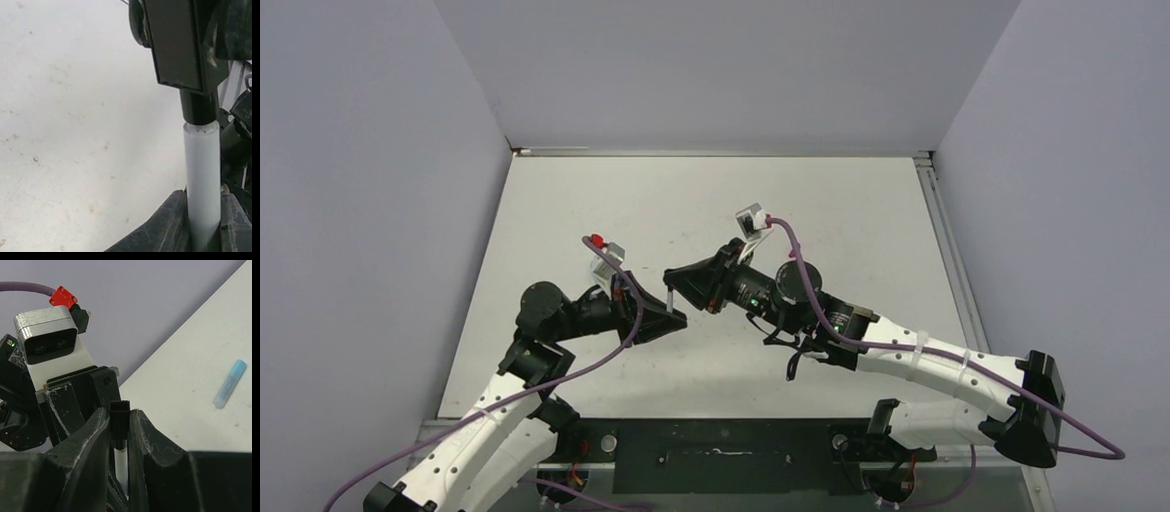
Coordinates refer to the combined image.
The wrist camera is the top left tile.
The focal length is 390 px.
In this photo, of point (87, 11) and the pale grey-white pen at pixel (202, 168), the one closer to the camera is the pale grey-white pen at pixel (202, 168).
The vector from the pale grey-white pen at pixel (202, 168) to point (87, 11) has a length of 61.9 cm.
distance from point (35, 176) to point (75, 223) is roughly 6.6 cm
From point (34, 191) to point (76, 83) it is 18.4 cm.
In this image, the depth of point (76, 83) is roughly 56.3 cm.
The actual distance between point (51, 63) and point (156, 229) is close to 48.7 cm.
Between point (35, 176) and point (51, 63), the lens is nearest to point (35, 176).
